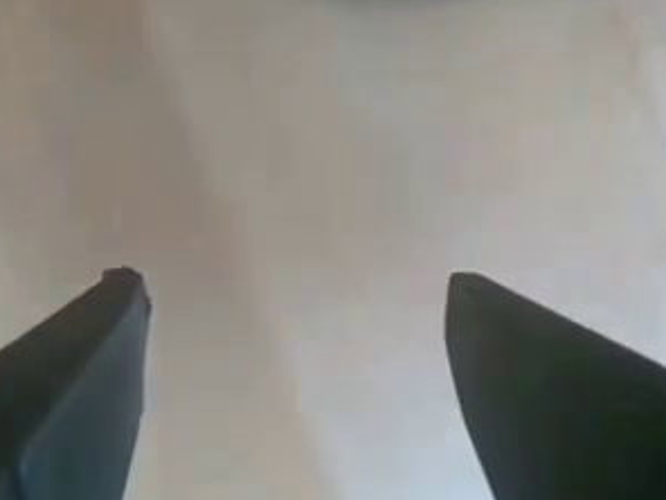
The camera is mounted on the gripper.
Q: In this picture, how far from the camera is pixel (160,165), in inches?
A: Approx. 6.0 inches.
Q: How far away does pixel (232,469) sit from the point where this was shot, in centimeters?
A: Approx. 16.8 centimeters.
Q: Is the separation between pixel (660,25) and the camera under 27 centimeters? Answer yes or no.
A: Yes.
